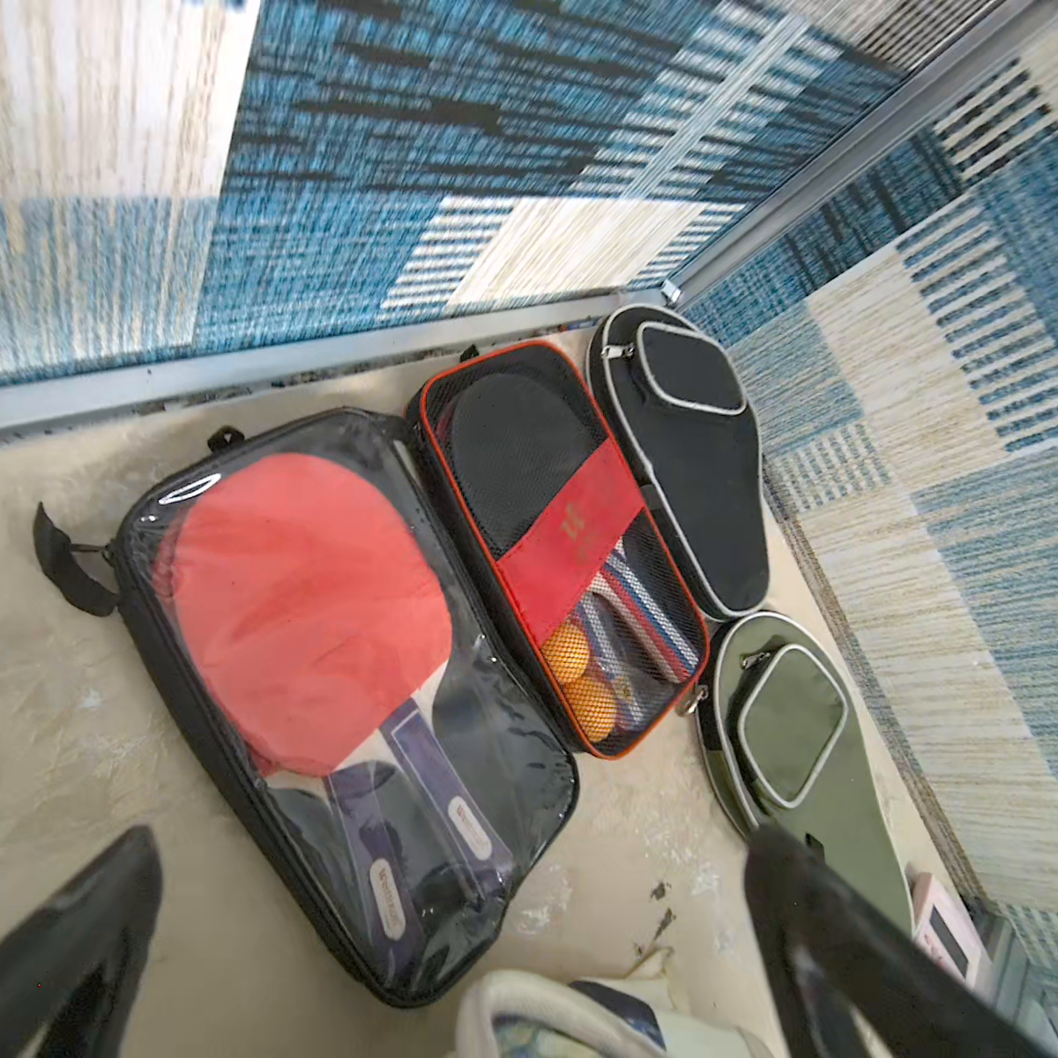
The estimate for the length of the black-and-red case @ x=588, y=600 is 0.269 m.
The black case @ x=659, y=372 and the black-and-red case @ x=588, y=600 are 0.220 m apart.
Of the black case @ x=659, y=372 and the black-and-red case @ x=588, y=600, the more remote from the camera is the black case.
